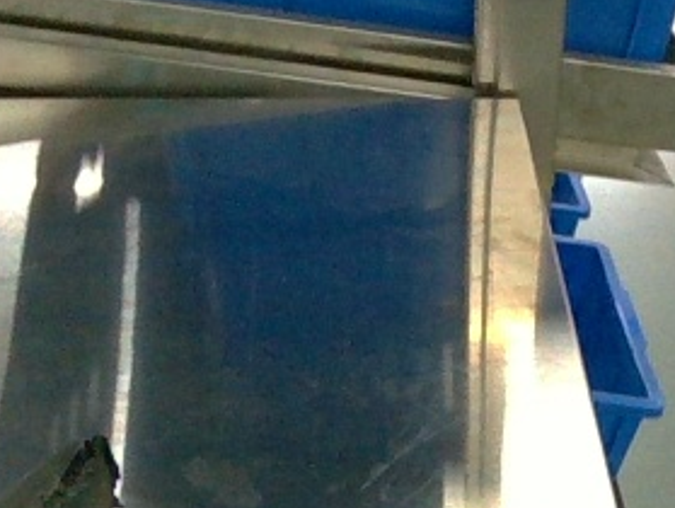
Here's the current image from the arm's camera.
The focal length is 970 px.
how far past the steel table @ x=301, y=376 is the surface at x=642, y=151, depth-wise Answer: 38.6 cm
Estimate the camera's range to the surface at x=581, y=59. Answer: 78.4 cm
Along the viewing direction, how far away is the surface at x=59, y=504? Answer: 9.1 cm
